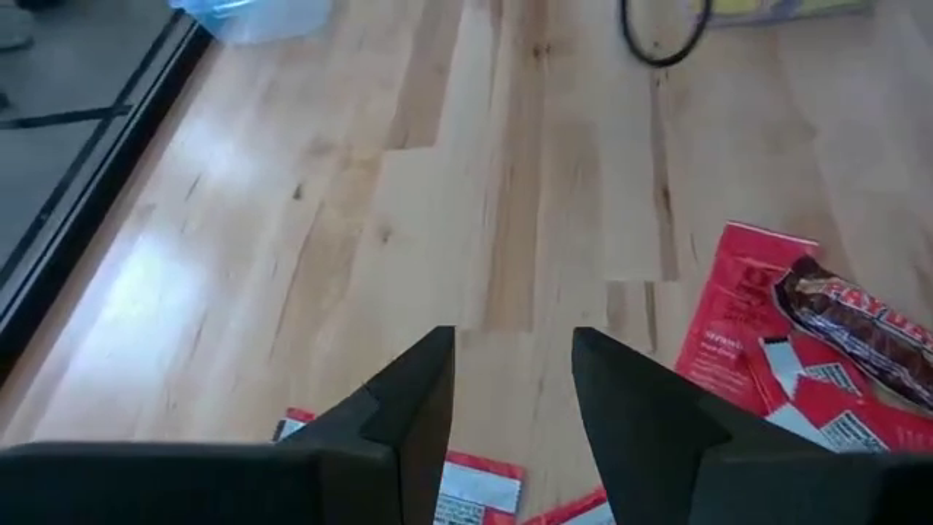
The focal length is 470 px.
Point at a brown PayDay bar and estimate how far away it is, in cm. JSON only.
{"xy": [831, 308], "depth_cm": 23.8}
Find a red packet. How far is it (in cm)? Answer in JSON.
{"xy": [736, 315], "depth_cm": 26.1}
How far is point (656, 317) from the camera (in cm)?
27.3
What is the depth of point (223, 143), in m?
0.455
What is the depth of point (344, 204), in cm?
37.6
